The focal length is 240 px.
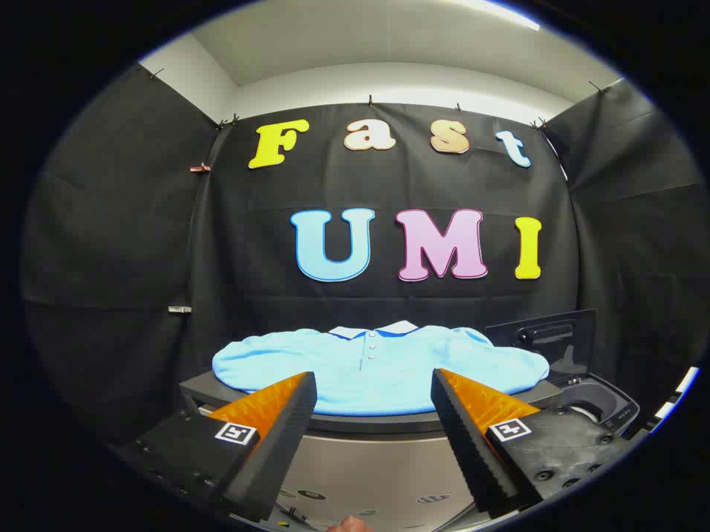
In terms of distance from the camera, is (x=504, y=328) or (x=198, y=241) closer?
(x=504, y=328)

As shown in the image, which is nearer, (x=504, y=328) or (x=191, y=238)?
(x=504, y=328)

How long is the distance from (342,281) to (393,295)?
201mm

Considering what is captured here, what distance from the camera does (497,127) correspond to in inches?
36.90

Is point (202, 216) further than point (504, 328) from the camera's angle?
Yes

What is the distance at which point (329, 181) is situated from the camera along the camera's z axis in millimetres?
949

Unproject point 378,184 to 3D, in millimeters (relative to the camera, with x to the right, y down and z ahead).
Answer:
(91, -386, 941)

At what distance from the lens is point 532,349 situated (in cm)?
41.4

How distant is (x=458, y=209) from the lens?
35.68 inches

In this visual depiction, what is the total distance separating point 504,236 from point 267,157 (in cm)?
112.0

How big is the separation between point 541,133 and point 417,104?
31.31 inches

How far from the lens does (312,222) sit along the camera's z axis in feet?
3.07

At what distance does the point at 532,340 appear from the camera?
415 mm

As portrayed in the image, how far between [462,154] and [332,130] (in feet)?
2.03

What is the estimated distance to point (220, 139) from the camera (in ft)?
3.31

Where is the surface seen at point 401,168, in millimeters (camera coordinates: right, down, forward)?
(192, -481, 943)

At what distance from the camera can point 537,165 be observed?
0.90 meters

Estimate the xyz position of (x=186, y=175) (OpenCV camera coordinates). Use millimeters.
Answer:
(-808, -500, 867)

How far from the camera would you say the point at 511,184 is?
2.948ft

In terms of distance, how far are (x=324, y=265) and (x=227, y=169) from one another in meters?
0.74

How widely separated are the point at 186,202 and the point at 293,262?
64.7cm
